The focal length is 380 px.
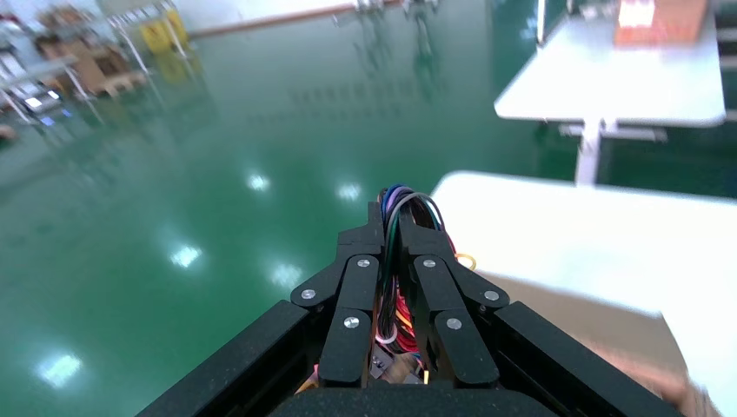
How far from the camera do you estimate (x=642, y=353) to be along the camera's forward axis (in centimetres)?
22.9

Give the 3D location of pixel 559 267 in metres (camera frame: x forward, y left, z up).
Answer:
(0.617, -0.312, -0.089)

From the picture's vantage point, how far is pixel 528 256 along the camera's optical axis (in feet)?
2.12

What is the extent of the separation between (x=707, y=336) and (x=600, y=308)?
0.34m

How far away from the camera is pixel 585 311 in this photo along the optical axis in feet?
0.93

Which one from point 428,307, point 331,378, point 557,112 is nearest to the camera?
point 331,378

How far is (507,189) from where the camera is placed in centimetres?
78.6

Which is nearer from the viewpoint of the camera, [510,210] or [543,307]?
[543,307]

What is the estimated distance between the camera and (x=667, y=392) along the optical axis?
0.711 ft

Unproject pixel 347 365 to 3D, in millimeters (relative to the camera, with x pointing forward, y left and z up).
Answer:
(81, 5, -33)

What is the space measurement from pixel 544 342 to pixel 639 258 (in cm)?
64.6

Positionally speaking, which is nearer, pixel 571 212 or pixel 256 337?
pixel 256 337

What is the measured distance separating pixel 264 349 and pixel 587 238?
0.69 m

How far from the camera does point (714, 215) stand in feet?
2.10

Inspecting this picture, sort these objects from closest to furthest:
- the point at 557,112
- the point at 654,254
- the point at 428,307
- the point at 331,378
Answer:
the point at 331,378, the point at 428,307, the point at 654,254, the point at 557,112

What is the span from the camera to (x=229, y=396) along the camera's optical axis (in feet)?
0.25

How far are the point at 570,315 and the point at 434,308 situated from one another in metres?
0.23

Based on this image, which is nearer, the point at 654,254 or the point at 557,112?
the point at 654,254

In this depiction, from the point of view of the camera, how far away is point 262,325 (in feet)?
0.31

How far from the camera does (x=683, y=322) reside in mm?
508

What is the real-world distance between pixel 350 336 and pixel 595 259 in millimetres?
647

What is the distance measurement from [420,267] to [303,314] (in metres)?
0.04

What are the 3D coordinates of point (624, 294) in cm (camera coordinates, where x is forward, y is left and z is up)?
(55.8, -38.0, -12.1)
